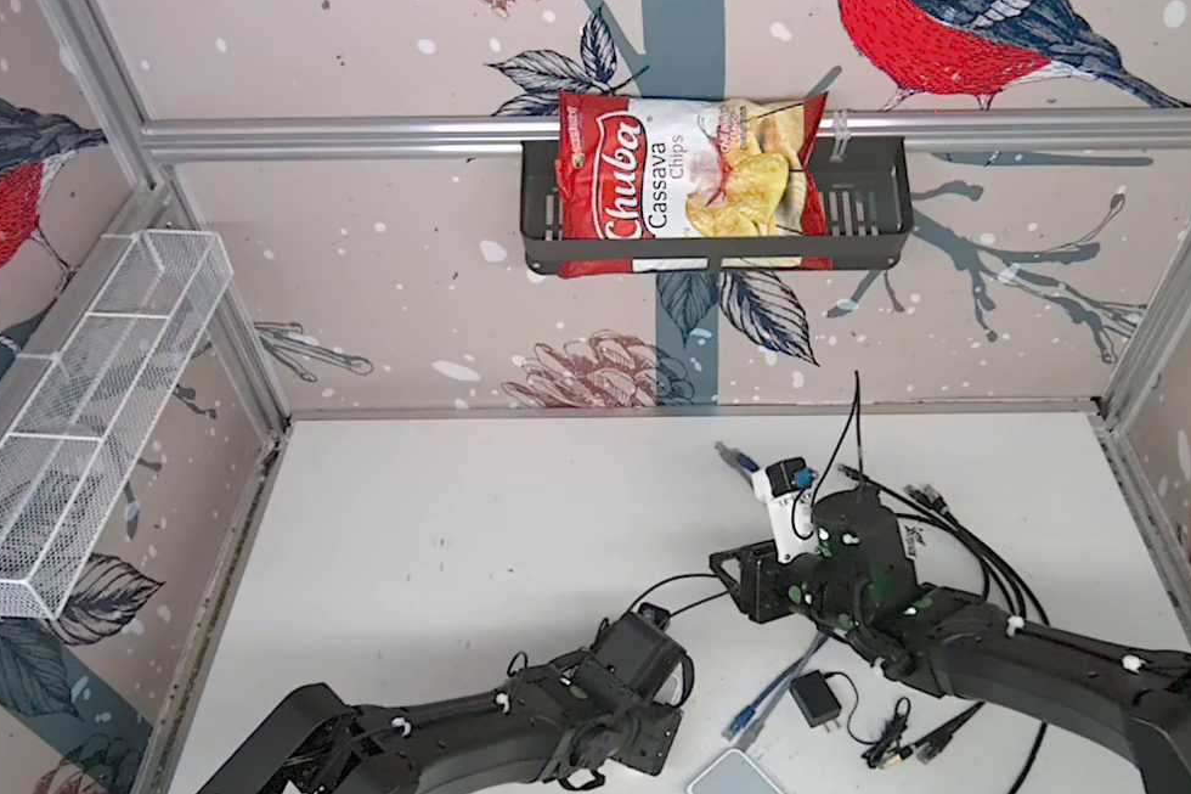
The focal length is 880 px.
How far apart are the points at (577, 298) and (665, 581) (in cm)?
54.9
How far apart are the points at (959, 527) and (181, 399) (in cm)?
97.4
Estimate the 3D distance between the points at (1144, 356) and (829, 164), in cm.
56.6
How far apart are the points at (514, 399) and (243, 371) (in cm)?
36.7
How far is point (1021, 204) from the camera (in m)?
1.06
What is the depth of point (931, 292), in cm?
116.7
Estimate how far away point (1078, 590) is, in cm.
105.8
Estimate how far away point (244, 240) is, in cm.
108.7
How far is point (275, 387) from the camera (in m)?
1.25
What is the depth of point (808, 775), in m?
0.90
